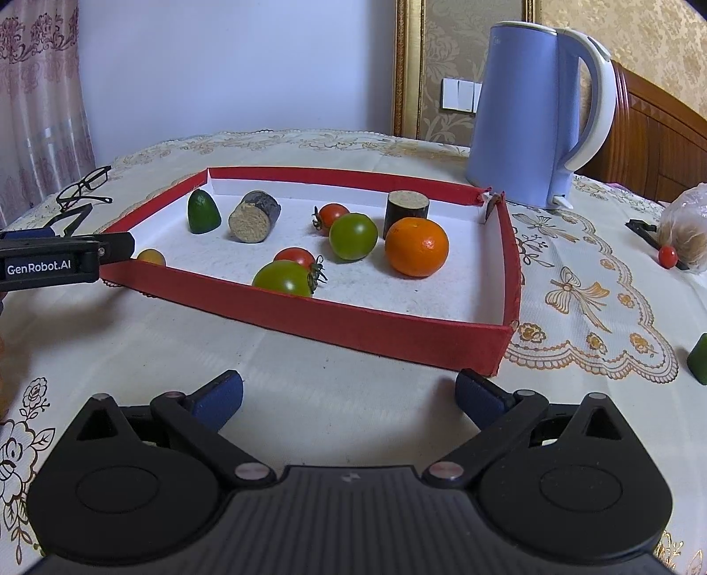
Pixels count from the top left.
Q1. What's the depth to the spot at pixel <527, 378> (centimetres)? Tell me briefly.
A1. About 15.4 centimetres from the camera.

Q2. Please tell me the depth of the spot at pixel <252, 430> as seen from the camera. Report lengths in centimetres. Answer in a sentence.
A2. The depth is 13.5 centimetres.

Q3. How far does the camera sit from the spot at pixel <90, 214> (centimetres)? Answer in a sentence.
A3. It's about 35.8 centimetres away.

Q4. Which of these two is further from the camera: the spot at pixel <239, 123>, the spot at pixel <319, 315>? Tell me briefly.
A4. the spot at pixel <239, 123>

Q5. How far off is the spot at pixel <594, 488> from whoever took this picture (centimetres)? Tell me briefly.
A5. Maybe 4.1 centimetres.

